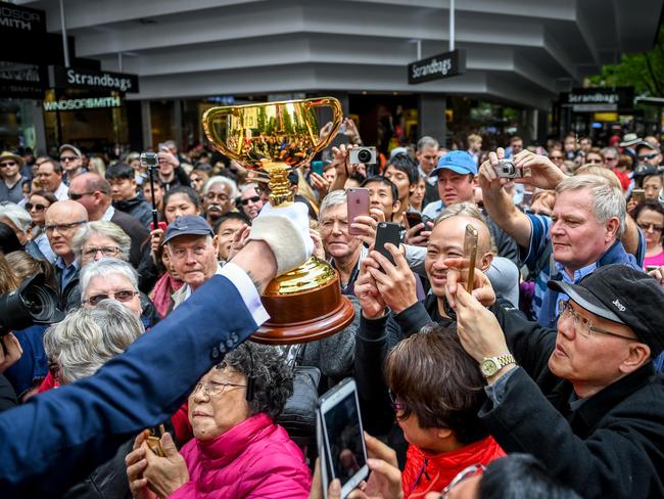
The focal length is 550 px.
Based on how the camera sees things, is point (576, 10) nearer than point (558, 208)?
No

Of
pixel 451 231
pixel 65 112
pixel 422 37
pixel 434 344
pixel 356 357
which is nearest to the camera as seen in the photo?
pixel 434 344

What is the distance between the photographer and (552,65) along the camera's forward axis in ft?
56.4

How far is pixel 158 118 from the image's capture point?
49.8 ft

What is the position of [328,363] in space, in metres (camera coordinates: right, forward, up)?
(-0.02, 2.50, -0.51)

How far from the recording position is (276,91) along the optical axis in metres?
12.0

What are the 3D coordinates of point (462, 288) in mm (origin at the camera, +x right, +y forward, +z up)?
(386, 1642, -117)

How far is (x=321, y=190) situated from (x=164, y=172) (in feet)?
10.0

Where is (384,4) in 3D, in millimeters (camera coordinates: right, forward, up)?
(994, 10469, 4623)

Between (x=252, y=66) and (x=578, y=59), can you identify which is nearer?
(x=252, y=66)

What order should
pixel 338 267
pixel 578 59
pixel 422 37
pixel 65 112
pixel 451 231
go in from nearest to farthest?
pixel 451 231 < pixel 338 267 < pixel 422 37 < pixel 65 112 < pixel 578 59

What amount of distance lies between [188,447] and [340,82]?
34.8 feet

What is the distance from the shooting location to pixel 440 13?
432 inches

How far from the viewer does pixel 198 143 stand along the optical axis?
51.3 ft

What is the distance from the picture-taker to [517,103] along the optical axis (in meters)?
18.0

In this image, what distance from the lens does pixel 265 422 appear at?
202 cm

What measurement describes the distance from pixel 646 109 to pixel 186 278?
3934 cm

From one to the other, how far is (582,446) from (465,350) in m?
0.38

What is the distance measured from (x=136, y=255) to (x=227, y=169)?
17.9ft

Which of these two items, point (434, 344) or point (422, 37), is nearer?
point (434, 344)

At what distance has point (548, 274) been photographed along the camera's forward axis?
10.7 feet

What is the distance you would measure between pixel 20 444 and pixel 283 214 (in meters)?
0.67

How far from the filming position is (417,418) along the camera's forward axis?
5.36 ft
